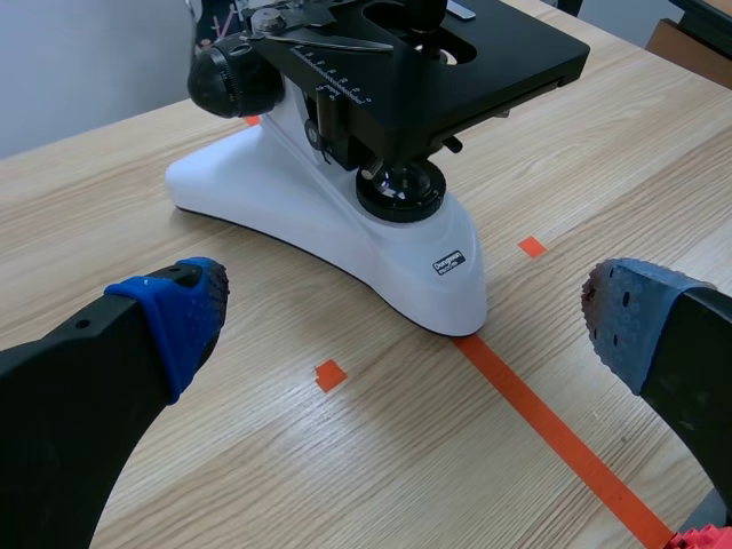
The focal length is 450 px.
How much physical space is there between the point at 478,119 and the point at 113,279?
1.026ft

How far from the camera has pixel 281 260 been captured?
0.387m

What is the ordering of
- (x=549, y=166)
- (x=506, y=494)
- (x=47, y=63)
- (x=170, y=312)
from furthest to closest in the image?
1. (x=47, y=63)
2. (x=549, y=166)
3. (x=506, y=494)
4. (x=170, y=312)

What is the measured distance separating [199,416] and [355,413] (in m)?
0.105

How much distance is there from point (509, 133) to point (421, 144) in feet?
1.107

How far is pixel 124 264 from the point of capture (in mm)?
379

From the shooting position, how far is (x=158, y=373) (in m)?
0.092

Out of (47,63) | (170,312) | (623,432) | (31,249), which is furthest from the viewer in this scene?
(47,63)

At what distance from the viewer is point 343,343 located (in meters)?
0.340

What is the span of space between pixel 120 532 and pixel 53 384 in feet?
0.839

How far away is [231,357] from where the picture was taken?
330 millimetres

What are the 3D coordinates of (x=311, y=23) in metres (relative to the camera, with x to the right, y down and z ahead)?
(-0.034, -0.149, 0.257)

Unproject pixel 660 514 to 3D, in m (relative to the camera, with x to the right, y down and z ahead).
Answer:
(0.179, 0.143, 0.275)

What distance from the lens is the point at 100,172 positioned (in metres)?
0.450

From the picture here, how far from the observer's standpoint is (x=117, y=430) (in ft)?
0.260

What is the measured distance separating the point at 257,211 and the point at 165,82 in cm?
138.1

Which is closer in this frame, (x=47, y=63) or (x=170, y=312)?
(x=170, y=312)

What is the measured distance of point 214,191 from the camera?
0.380 meters

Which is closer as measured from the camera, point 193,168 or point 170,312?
point 170,312

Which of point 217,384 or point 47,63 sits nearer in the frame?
point 217,384

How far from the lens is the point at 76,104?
1.137 m

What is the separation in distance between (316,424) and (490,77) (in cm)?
23.6

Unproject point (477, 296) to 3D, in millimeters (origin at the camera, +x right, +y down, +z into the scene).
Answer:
(77, 10, 324)
